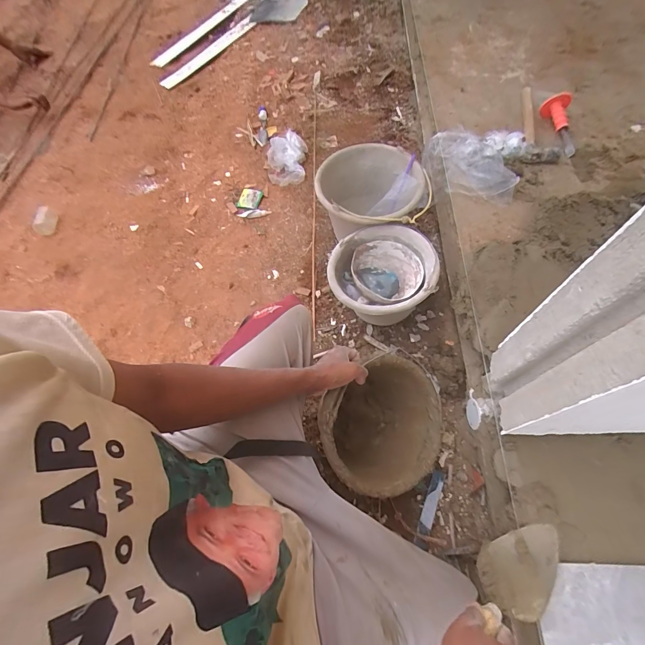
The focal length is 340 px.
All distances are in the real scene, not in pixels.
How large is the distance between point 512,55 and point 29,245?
1.775 m

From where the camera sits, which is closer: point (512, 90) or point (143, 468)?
point (143, 468)

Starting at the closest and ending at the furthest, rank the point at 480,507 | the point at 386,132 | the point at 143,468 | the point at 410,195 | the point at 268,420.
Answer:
the point at 143,468
the point at 268,420
the point at 480,507
the point at 410,195
the point at 386,132

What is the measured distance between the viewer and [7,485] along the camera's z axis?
0.168 m

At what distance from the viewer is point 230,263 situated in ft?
3.614

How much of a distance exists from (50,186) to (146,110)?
537mm

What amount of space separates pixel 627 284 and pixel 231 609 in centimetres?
42.8

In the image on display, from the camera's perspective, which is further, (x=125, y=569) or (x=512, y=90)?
(x=512, y=90)

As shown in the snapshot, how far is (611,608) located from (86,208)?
5.486ft

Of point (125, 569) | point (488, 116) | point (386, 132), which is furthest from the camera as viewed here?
point (386, 132)

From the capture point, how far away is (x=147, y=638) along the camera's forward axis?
0.176m

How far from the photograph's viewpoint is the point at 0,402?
0.632ft

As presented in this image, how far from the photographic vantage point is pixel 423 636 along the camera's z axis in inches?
19.26

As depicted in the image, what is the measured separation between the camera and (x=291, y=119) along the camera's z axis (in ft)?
4.550

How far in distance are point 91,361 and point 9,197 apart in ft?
4.727

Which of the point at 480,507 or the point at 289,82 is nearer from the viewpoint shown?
the point at 480,507

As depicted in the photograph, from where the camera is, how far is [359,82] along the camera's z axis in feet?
4.717

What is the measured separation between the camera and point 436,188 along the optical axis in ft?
3.187

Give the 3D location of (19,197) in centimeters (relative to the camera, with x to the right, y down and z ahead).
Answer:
(-112.8, -46.6, 127.5)

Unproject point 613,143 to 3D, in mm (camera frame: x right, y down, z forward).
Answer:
(830, -510, 975)

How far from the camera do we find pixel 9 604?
143 millimetres

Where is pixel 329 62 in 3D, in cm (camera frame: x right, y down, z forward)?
(3.2, -113.7, 149.7)

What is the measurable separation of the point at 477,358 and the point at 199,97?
1.642m
